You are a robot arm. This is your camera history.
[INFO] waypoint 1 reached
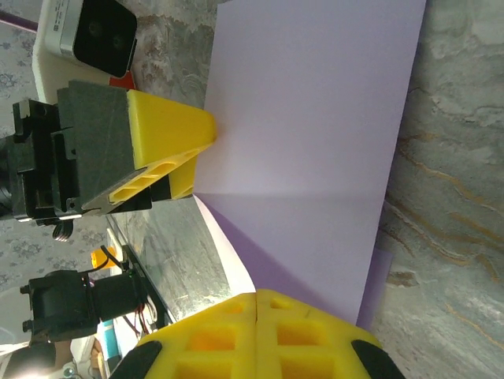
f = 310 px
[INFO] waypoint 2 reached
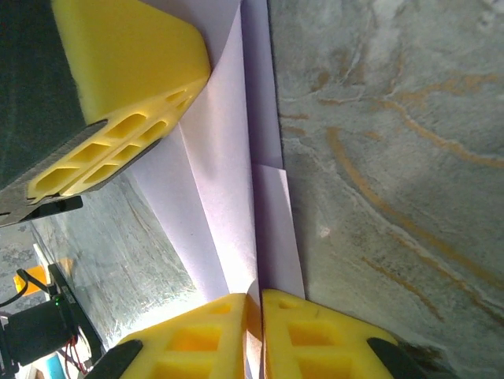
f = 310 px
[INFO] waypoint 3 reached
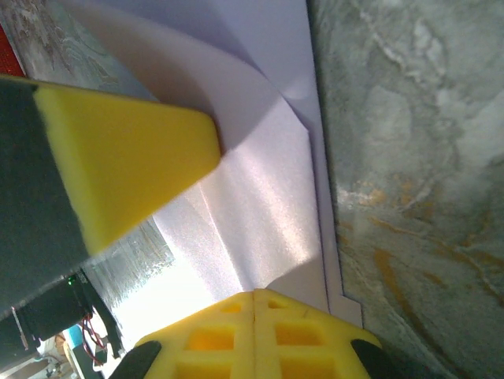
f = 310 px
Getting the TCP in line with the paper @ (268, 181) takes 3 millimetres to the right and 42 millimetres up.
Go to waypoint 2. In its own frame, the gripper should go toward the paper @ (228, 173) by 8 millimetres to the left and 36 millimetres up.
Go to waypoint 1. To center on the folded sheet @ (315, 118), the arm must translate right.
